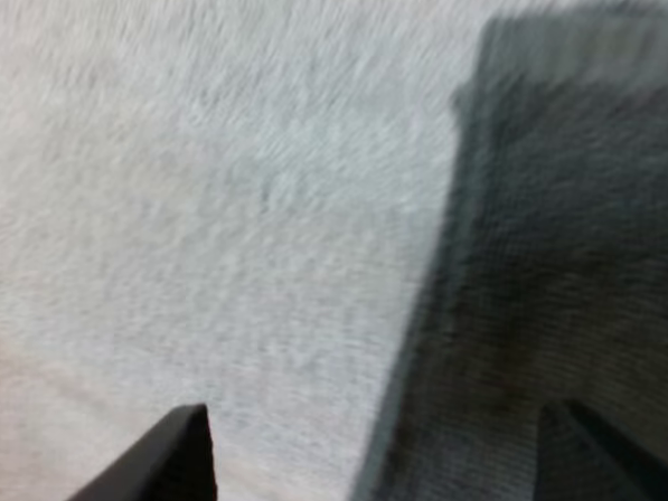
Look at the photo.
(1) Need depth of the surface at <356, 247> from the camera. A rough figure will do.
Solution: Close to 21cm.
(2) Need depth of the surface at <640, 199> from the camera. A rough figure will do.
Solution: Close to 16cm.
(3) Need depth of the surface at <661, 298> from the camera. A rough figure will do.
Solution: Close to 16cm.
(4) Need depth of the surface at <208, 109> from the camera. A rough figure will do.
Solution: Close to 23cm.
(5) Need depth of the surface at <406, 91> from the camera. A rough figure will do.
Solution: Close to 19cm.
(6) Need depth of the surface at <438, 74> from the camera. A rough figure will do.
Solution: Close to 19cm.
